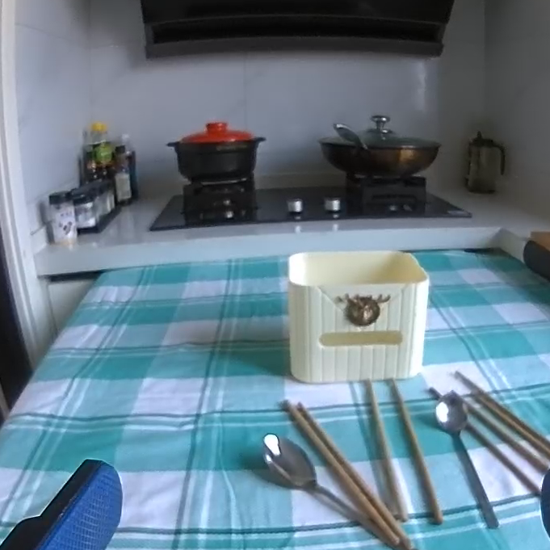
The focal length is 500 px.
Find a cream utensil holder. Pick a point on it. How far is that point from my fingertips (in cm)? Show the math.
Where the fingertips would meet: pixel (328, 453), depth ≈ 13.1 cm
Cream utensil holder: pixel (358, 308), depth ≈ 55.6 cm
Forward = object depth − fingertip depth = 55.6 − 13.1 = 42.5 cm
Right of the fingertips ≈ 3.2 cm
Down from the fingertips ≈ -5.2 cm
Total distance = √(forward² + right² + down²) = √(42.5² + 3.2² + (-5.2)²) = 42.9 cm
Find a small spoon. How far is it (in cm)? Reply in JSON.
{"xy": [286, 457], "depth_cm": 44.6}
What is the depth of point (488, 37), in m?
1.383
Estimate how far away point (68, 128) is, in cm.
110.8
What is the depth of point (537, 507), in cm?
39.7
